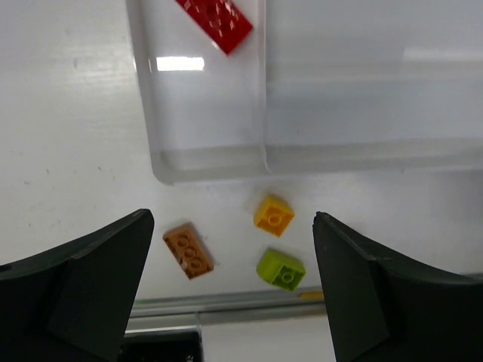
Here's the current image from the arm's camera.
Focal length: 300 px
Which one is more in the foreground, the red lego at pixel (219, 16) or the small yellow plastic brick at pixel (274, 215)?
It's the red lego.

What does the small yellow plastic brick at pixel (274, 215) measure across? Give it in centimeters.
Best guess: 3.6 cm.

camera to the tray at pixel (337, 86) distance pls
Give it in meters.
I'd estimate 0.281 m.

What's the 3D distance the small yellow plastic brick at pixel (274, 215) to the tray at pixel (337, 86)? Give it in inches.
5.6 in or so.

